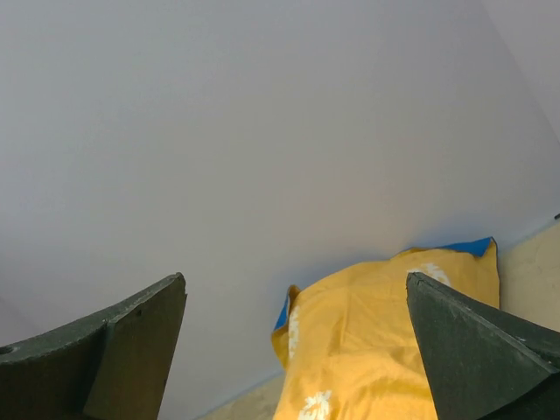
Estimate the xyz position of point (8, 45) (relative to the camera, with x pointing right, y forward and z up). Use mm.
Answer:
(-454, 658, 276)

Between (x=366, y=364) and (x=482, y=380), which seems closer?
(x=482, y=380)

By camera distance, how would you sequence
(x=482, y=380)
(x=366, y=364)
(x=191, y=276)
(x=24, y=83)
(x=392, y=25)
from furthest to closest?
(x=191, y=276), (x=24, y=83), (x=392, y=25), (x=366, y=364), (x=482, y=380)

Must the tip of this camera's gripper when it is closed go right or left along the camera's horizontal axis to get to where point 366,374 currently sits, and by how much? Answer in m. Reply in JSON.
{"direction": "right", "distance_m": 0.095}

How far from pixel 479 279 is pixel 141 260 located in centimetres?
65.5

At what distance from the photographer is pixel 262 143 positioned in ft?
2.27

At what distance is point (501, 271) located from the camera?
66.2 cm

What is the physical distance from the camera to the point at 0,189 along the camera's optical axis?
0.77 metres

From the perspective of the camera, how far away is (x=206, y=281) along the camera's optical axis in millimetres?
825

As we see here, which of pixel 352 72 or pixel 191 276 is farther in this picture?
pixel 191 276

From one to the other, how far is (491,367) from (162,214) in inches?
29.09

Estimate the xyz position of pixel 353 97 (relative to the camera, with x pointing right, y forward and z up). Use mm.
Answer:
(127, 647, 192)

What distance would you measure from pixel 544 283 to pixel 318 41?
1.755 ft

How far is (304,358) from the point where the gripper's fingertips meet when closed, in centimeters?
45.4

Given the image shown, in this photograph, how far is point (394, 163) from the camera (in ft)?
2.26

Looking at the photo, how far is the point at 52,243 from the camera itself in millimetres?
813

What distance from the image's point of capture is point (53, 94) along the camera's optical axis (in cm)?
68.6

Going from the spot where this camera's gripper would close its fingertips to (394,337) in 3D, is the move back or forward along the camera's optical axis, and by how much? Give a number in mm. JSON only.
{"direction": "forward", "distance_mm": 337}

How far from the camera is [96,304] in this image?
870 mm

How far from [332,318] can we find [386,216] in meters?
0.24

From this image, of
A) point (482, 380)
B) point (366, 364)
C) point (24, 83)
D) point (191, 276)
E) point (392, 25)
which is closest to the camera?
point (482, 380)

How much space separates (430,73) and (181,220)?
1.745 ft

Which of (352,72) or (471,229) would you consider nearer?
(352,72)

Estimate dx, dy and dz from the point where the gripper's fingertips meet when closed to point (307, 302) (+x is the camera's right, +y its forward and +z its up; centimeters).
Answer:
(4.6, 56.3, -14.5)

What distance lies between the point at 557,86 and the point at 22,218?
98.2cm

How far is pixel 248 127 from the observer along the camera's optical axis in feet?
2.23

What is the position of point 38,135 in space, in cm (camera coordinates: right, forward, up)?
(-44.2, 71.9, 13.7)
